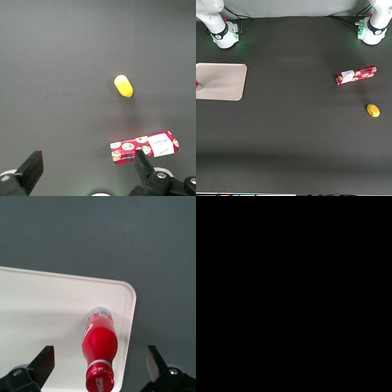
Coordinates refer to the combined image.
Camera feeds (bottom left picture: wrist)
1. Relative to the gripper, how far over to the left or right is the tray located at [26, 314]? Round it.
left: 15 cm
